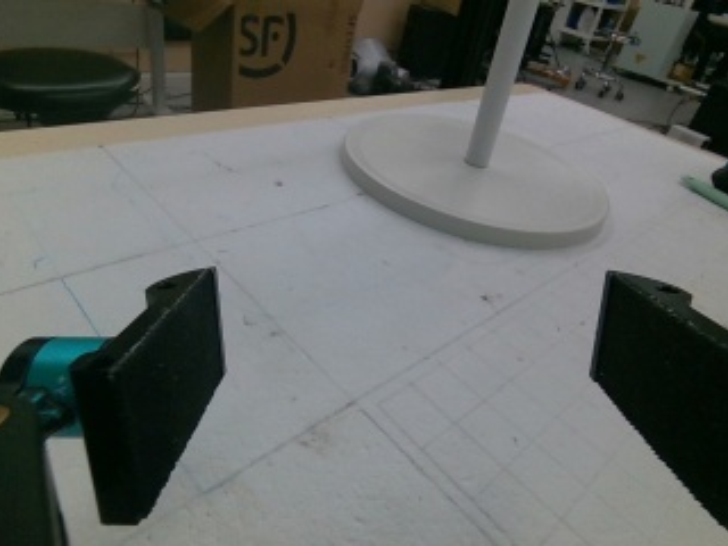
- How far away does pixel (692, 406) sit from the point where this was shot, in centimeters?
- Roughly 7.7 cm.
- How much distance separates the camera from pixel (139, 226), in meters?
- The camera is 0.267 m from pixel (139, 226).
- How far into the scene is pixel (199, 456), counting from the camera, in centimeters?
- 16.3 cm.
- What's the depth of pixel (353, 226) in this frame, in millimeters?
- Around 310 mm.
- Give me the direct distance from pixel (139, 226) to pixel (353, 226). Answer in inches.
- About 4.9 in.
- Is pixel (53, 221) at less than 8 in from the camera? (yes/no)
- No
